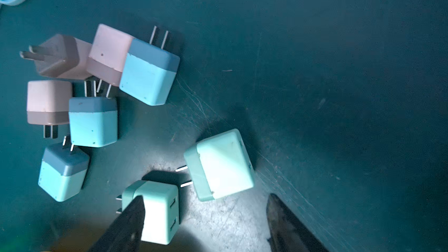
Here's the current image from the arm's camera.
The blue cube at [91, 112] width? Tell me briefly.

5 centimeters, roughly.

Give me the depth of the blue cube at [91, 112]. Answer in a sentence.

The camera is 17 centimeters from the blue cube at [91, 112].

